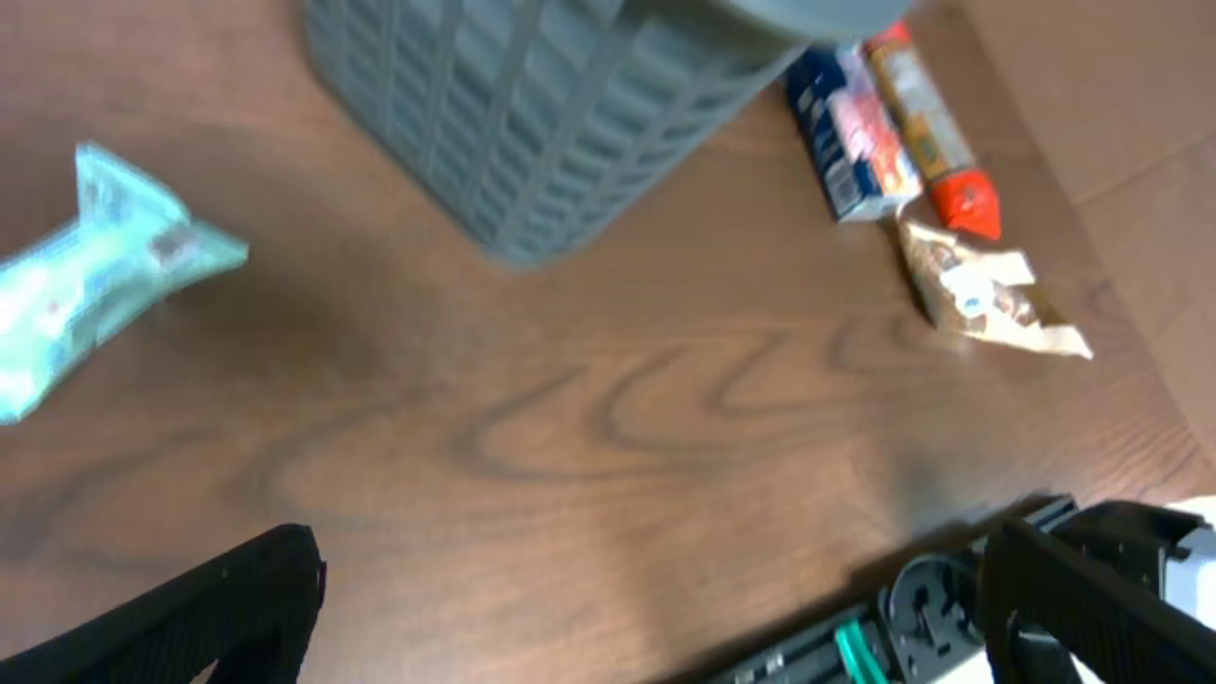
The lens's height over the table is 36.5 cm.
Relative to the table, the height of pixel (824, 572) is 0.0 cm.
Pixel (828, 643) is 2.0 cm above the table.
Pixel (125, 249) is 3.9 cm above the table.
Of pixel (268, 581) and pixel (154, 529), pixel (268, 581) is higher.
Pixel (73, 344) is 1.9 cm above the table.
